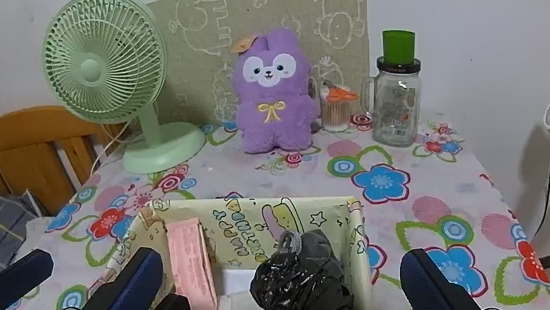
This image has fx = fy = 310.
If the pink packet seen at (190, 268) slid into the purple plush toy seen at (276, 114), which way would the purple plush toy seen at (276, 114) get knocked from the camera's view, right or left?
right
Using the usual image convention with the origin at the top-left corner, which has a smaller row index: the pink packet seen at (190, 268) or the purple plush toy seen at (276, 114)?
the purple plush toy
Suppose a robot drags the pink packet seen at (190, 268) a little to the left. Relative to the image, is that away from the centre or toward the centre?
away from the centre
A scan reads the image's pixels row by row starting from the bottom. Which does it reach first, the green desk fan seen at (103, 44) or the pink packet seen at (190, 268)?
the pink packet
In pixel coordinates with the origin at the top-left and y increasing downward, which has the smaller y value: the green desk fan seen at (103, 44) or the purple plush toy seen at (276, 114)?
the green desk fan
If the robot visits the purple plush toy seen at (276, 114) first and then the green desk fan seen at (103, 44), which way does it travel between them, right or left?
left
